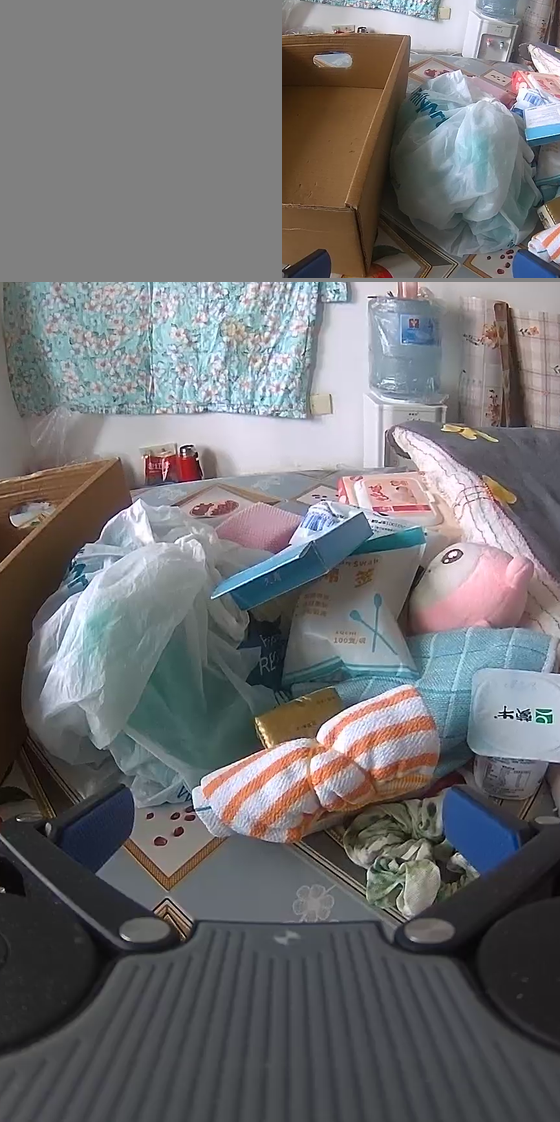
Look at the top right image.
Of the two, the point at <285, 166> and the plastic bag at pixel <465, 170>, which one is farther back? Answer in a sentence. Seen from the camera, of the point at <285, 166> and the plastic bag at pixel <465, 170> the further one is the point at <285, 166>.
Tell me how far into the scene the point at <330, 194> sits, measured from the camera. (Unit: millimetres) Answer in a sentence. Seen from the camera, the point at <330, 194> lies at a depth of 346 millimetres.
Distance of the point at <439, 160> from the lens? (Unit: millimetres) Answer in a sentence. Seen from the camera, the point at <439, 160> lies at a depth of 289 millimetres.
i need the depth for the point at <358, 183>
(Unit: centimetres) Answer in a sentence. The camera sees the point at <358, 183> at a depth of 21.9 centimetres.
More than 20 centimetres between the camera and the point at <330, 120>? yes
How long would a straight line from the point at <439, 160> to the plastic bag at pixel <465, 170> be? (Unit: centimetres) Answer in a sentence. Measured point to point, the point at <439, 160> and the plastic bag at pixel <465, 170> are 2.9 centimetres apart.
